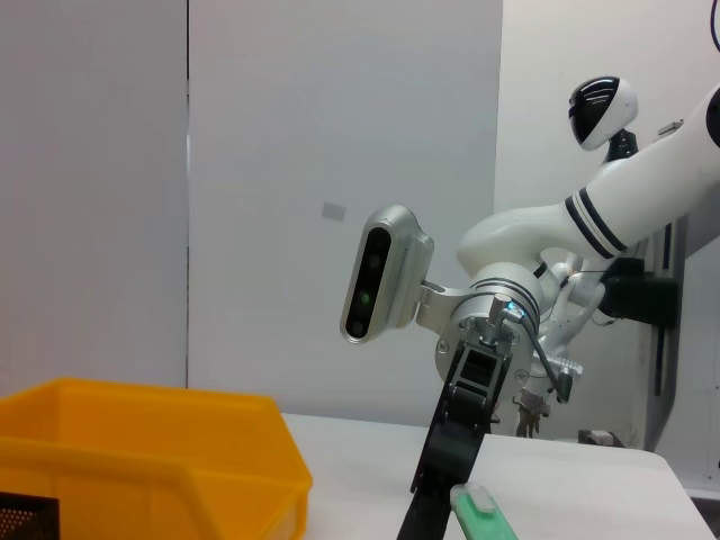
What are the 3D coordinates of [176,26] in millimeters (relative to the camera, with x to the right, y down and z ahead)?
(-224, -312, 874)

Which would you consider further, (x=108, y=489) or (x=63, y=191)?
(x=63, y=191)

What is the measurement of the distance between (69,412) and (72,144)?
44.5cm

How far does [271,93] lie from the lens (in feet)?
2.916

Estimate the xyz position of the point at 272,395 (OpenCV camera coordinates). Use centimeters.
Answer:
(-10.8, 16.5, 92.4)

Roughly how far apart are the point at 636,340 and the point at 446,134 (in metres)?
1.544

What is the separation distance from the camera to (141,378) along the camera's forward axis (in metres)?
0.910

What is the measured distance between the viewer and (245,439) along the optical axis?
0.520 metres

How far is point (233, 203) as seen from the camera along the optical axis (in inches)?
35.77

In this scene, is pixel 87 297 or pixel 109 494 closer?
pixel 109 494

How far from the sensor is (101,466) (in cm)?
40.3

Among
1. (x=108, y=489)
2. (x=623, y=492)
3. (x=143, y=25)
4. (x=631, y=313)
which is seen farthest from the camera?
(x=631, y=313)

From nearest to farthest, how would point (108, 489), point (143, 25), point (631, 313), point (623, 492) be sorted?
1. point (108, 489)
2. point (623, 492)
3. point (143, 25)
4. point (631, 313)

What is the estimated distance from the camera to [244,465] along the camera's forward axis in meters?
0.522

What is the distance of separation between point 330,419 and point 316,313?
138 mm

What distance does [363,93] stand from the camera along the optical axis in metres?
0.871

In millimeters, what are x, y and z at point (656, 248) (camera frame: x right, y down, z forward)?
(907, -74, 2069)

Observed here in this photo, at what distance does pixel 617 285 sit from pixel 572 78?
82.3 centimetres

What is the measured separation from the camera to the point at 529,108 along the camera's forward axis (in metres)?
2.416

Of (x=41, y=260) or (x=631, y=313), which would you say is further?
(x=631, y=313)

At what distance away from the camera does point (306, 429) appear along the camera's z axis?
2.746 feet

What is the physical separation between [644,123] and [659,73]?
6.68 inches

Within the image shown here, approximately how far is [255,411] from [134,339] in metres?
0.452
